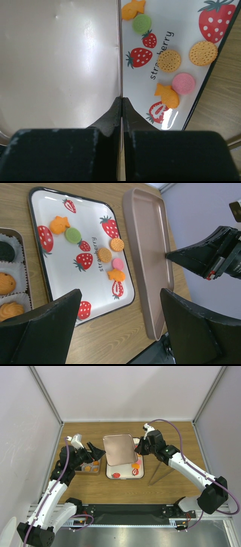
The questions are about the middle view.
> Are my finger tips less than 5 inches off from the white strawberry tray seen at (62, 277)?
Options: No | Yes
No
